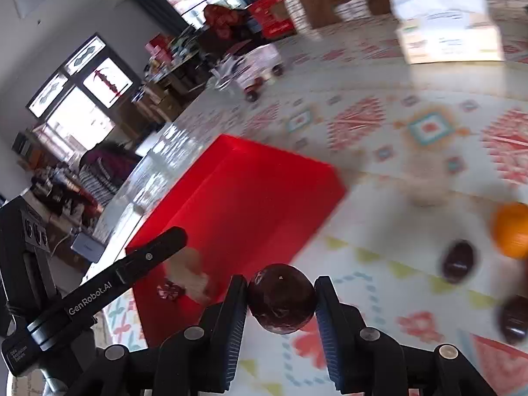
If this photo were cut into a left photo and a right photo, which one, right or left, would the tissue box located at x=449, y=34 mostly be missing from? left
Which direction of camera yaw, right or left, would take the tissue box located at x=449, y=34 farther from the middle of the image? left
